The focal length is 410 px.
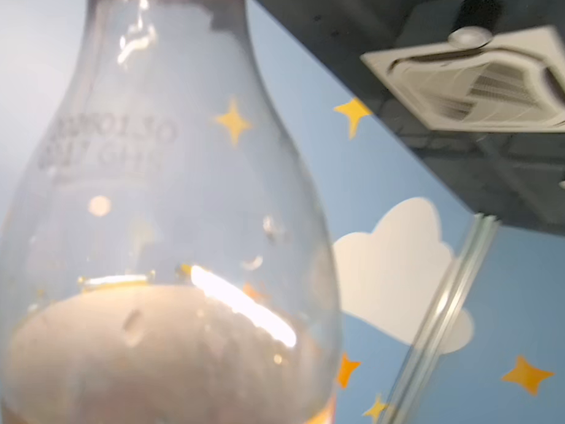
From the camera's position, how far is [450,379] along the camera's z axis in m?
0.821

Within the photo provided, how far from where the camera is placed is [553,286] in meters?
0.797

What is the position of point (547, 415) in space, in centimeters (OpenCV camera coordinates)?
(36.5, 27.8, 74.1)

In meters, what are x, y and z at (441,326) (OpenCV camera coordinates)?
(0.259, 0.189, 0.839)

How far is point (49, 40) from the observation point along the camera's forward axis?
31.0cm

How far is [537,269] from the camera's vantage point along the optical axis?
2.676 ft

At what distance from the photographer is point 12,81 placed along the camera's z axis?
0.967ft

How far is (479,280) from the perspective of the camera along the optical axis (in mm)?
851

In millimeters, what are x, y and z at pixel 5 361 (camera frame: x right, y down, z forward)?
(-52, 27, 67)

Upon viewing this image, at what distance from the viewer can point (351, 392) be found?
2.410 feet

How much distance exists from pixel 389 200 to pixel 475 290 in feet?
0.893

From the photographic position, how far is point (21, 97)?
0.302 m

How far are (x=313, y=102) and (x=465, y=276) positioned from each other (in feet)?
1.531

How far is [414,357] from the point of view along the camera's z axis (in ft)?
2.720

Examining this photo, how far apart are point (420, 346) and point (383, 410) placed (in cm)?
12.5
